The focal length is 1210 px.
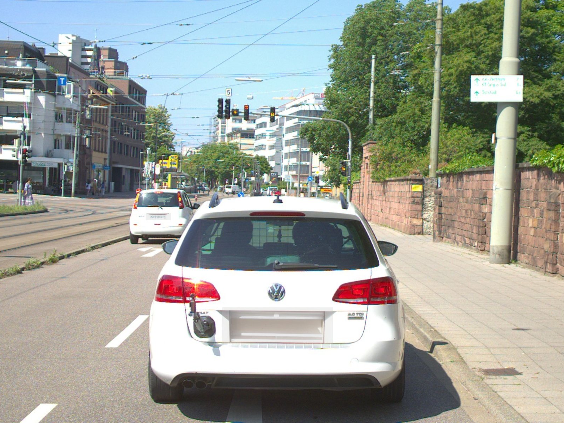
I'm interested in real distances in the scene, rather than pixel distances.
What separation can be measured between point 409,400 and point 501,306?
275 inches

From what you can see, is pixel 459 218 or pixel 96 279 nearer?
pixel 96 279

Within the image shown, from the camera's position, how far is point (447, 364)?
10.3 meters

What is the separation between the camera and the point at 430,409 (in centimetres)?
836

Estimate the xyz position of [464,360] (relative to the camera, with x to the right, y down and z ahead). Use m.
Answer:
(1.57, 1.27, 10.38)

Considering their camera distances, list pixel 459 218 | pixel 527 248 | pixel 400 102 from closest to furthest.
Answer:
1. pixel 527 248
2. pixel 459 218
3. pixel 400 102

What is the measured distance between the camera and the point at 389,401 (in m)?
7.34

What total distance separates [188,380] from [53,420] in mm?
1258

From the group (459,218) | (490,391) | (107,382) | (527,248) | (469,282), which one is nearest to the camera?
(490,391)

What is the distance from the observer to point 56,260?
77.4ft

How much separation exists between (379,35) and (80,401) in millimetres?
69336

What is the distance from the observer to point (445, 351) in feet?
36.2

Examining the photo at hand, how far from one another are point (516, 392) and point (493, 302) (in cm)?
652

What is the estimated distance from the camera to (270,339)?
705 centimetres

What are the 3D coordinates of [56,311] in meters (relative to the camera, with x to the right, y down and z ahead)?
(-2.71, 1.19, 14.58)

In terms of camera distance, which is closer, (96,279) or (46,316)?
(46,316)

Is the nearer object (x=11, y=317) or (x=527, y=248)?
(x=11, y=317)

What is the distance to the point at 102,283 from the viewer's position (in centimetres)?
1878

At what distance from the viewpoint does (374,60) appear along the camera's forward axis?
250 ft

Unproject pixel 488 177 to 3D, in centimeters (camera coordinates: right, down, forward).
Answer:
(495, -80, 2883)

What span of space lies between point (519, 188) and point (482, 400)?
15.0 metres

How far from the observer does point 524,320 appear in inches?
522

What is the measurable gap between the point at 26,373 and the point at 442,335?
13.6ft
